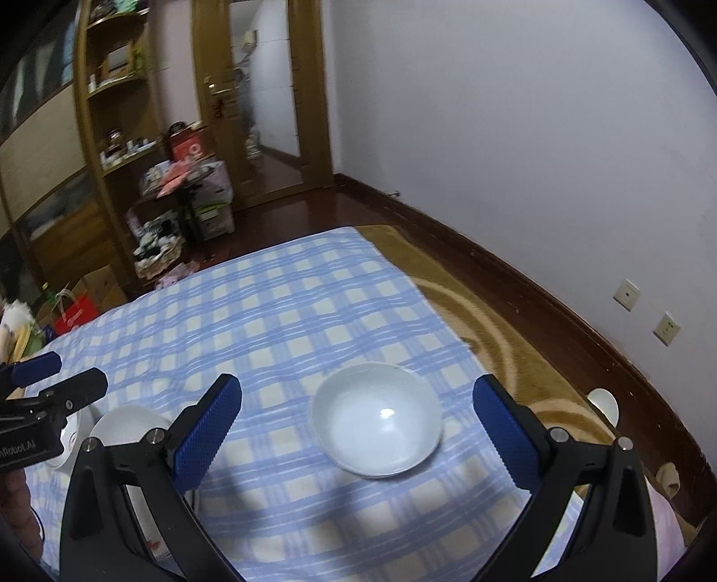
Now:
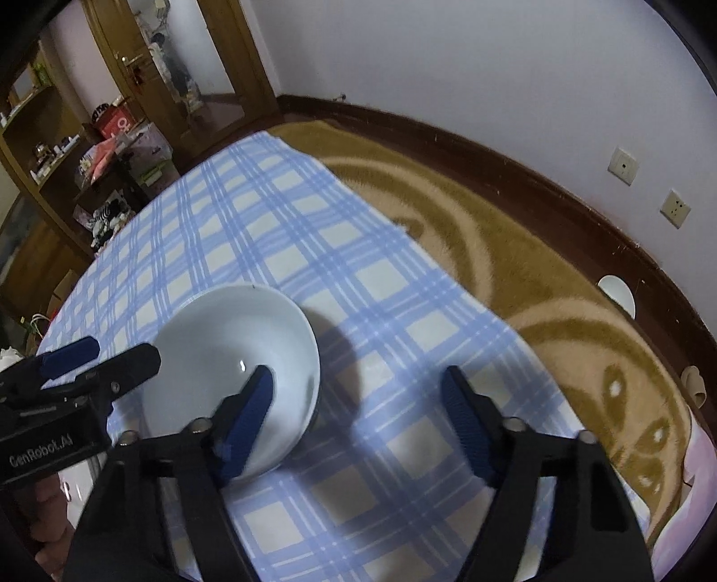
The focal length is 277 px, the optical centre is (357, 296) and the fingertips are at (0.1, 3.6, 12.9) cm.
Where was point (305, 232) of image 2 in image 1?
[406, 335]
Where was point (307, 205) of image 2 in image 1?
[405, 314]
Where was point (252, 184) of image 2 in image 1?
[359, 282]
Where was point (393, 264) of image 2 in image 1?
[462, 367]
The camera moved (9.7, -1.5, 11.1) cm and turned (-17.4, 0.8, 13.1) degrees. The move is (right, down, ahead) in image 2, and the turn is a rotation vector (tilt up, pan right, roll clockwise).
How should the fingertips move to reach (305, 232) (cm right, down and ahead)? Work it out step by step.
Match in image 1: (406, 335)
Lens distortion: small
Corrected for the turn = (406, 335) rotated by (17.4, -0.8, -13.1) degrees = (400, 239)
Parallax in x = 400 − 305 = 95 px
Pixels from centre = 400 − 357 = 43 px
Depth = (focal length × move right − pixels from centre × move ahead) ÷ parallax = (277 × 9.7 − 43 × 11.1) ÷ 95 = (2686.9 − 477.3) ÷ 95 = 2209.6 ÷ 95 = 23.3 cm
Right of the camera ≈ -4.5 cm
Down from the camera ≈ -5.6 cm
Offset = (right, down, depth) − fingertips = (-4.5, -5.6, 23.3) − (0.1, 3.6, 12.9) = (-4.6, -9.2, 10.4) cm
If I closed now, would that point be between the fingertips? no
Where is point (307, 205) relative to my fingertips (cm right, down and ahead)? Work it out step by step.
Match in image 1: (405, 314)
Lens distortion: small
Corrected for the turn = (405, 314) rotated by (17.4, -0.8, -13.1) degrees = (396, 218)
Parallax in x = 396 − 307 = 89 px
Pixels from centre = 396 − 357 = 39 px
Depth = (focal length × move right − pixels from centre × move ahead) ÷ parallax = (277 × 9.7 − 39 × 11.1) ÷ 89 = (2686.9 − 432.9) ÷ 89 = 2254 ÷ 89 = 25.3 cm
Right of the camera ≈ -4.8 cm
Down from the camera ≈ -8.8 cm
Offset = (right, down, depth) − fingertips = (-4.8, -8.8, 25.3) − (0.1, 3.6, 12.9) = (-4.9, -12.4, 12.4) cm
If I closed now, would that point be between the fingertips? no
